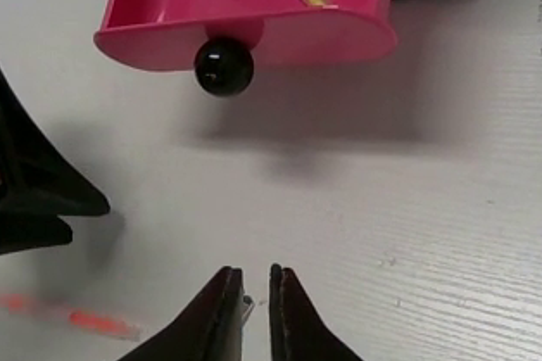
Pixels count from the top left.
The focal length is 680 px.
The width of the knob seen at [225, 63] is 3.0 cm.
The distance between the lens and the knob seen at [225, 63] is 33.9 cm.
